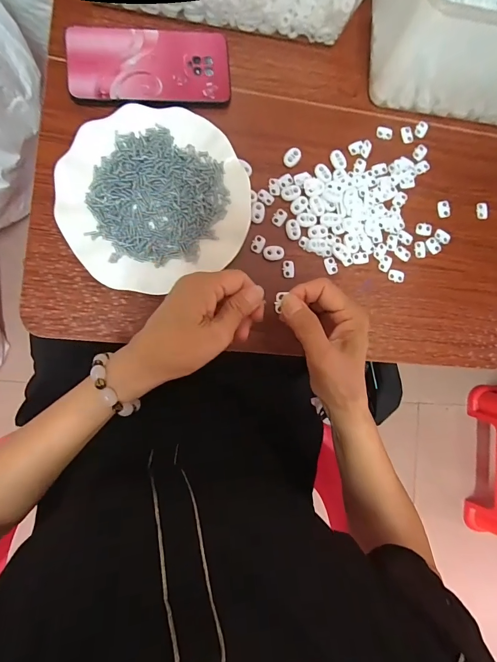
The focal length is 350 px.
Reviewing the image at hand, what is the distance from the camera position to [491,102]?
0.41m

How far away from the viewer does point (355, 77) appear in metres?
0.41

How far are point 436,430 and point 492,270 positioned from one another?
2.199 ft

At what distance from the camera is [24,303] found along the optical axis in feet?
1.16

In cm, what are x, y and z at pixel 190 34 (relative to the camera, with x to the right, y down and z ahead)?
(-6.2, -31.5, 37.3)

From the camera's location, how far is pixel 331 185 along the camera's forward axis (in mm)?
392

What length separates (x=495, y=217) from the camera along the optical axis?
427 millimetres

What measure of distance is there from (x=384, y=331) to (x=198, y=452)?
0.25m

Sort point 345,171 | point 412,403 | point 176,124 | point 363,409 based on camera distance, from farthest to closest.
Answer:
point 412,403 → point 345,171 → point 176,124 → point 363,409

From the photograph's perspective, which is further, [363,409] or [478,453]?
[478,453]

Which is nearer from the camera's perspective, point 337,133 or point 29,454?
point 29,454

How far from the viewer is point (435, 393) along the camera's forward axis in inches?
37.58

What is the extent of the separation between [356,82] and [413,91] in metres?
0.07

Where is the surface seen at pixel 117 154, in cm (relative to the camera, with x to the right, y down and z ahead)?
(-13.0, -17.6, 34.9)

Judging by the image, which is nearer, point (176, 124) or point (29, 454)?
point (29, 454)

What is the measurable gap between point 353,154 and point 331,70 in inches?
4.04

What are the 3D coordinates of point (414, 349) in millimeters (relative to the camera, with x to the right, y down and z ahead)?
(192, 22, 408)

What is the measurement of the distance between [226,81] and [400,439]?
0.92 m

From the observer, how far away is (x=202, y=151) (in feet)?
1.19

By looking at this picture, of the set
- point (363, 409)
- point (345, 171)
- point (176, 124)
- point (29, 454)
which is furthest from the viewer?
point (345, 171)

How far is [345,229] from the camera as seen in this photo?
39.2 cm

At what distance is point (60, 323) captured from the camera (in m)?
0.36

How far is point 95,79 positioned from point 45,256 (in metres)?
0.19
